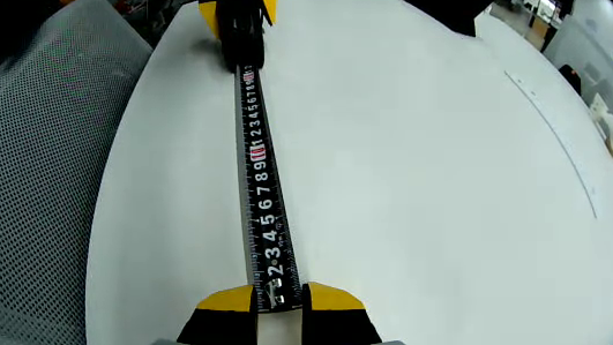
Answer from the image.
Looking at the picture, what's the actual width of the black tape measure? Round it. Around 1 inch
